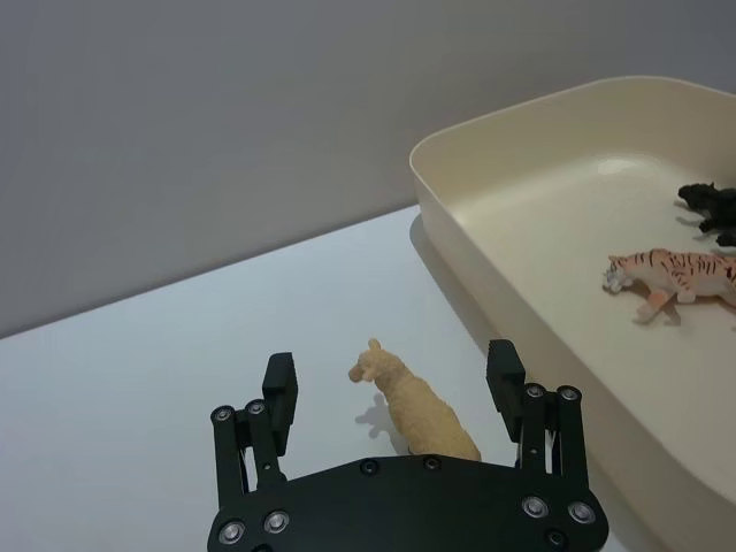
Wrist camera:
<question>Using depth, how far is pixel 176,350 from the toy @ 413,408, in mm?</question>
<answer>212 mm or so.</answer>
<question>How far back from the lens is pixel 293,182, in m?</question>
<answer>0.395 m from the camera.</answer>
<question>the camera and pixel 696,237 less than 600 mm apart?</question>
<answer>Yes.</answer>
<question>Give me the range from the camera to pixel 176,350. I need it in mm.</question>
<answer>About 345 mm from the camera.</answer>
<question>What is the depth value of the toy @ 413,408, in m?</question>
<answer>I'd estimate 0.217 m.</answer>
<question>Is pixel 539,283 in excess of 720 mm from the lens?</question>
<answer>No.</answer>
